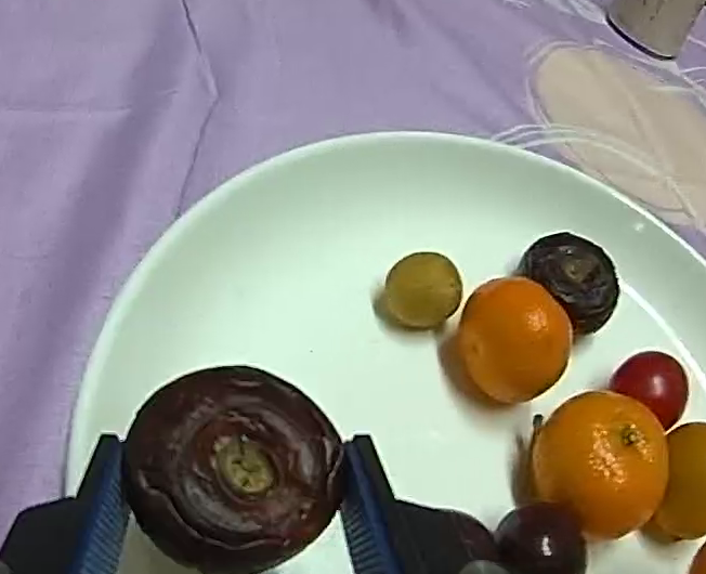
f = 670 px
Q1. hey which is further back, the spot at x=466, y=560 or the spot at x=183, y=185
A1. the spot at x=183, y=185

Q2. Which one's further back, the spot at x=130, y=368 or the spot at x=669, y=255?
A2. the spot at x=669, y=255

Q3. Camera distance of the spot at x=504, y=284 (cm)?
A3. 19.8 cm

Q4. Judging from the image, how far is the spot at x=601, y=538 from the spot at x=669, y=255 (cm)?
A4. 12.4 cm

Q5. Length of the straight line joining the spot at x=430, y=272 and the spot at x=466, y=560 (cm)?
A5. 13.0 cm

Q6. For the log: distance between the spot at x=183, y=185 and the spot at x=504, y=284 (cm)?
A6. 12.0 cm

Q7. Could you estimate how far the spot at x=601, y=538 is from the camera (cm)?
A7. 17.9 cm

